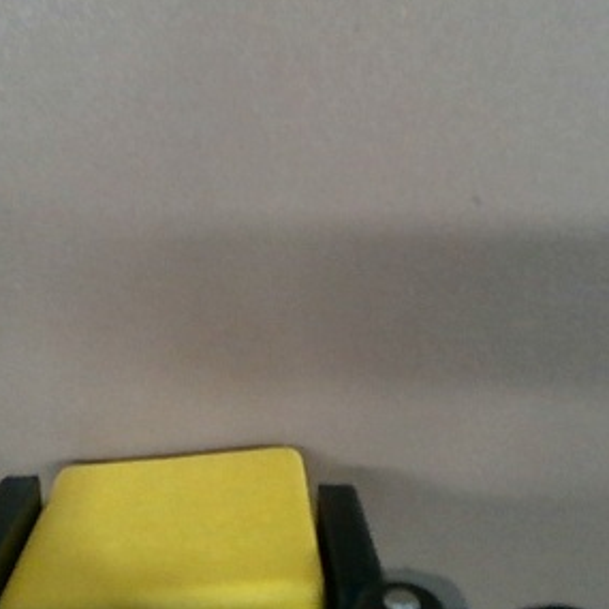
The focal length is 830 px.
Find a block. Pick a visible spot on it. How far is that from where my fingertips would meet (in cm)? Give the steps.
Where the fingertips would meet: at (183, 528), depth: about 16.4 cm
Block: at (163, 586), depth: about 12.5 cm
Ahead = object depth - fingertip depth = 12.5 - 16.4 = -3.9 cm
Right of the fingertips: about -0.1 cm
Down from the fingertips: about -0.5 cm
Straight-line distance = sqrt(ahead^2 + right^2 + down^2) = sqrt((-3.9)^2 + (-0.1)^2 + (-0.5)^2) = 3.9 cm
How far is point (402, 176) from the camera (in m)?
0.15
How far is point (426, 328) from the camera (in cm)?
15.8
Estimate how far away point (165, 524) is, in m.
0.14
